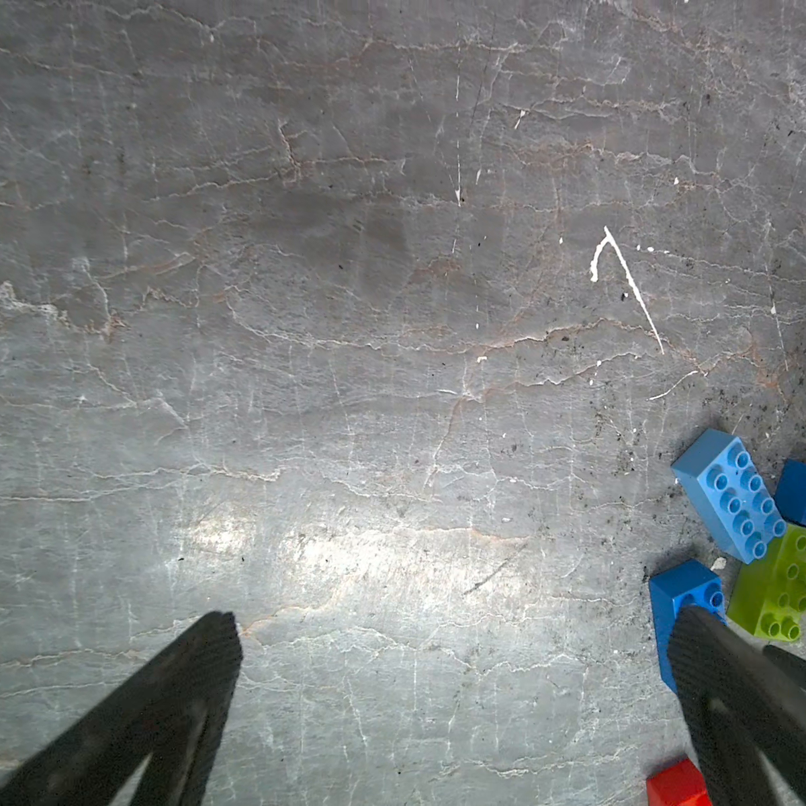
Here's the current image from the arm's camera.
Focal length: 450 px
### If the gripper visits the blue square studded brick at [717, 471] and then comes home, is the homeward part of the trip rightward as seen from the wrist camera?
no

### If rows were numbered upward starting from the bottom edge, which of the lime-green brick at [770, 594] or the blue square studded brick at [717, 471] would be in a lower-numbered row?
the lime-green brick

